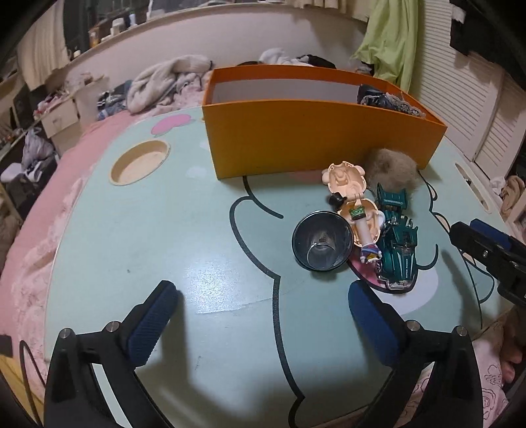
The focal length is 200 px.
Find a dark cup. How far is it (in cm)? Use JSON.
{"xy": [322, 240], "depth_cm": 11.3}
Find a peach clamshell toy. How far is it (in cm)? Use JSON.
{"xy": [348, 184], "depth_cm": 13.0}
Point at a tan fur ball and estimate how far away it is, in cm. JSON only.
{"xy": [391, 165], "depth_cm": 12.5}
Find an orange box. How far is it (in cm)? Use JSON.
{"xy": [316, 145], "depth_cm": 14.6}
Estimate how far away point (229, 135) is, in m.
0.131
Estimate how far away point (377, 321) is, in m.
0.071
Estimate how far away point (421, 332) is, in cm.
5.1
